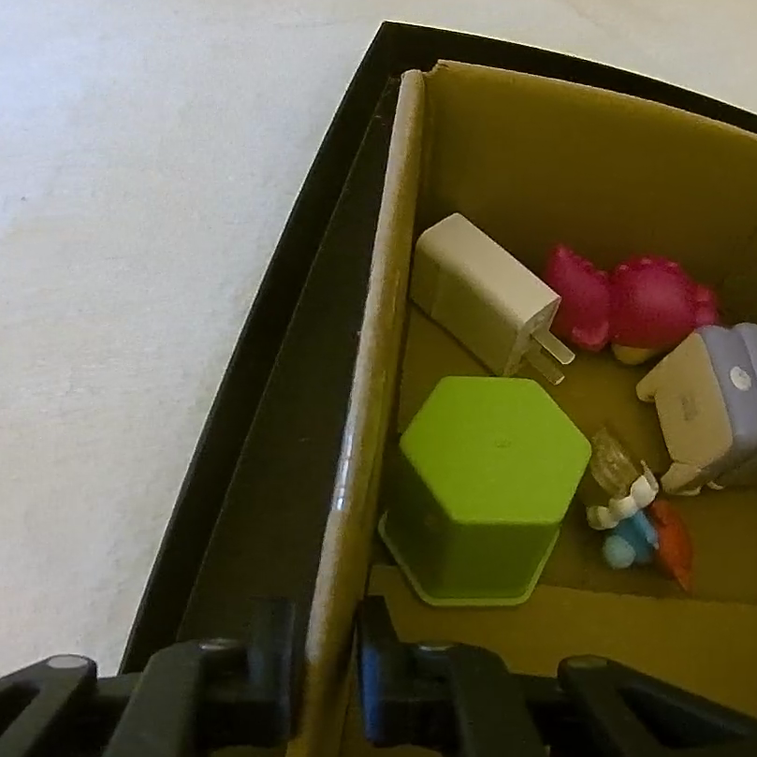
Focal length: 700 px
(1) With respect to the picture, does the green hexagonal block at [489, 466] head down or up to reach the white charger?
Options: down | up
Solution: up
(2) Looking at this image, is the white charger placed to the right or the left of the pink toy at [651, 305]?
Options: right | left
Solution: left
(3) Compared to the pink toy, is the green hexagonal block at [489, 466] down or up on screen?
Options: up | down
Solution: down
(4) Is the green hexagonal block at [489, 466] positioned on the right or on the left of the pink toy, as seen in the image?
Options: right | left
Solution: left
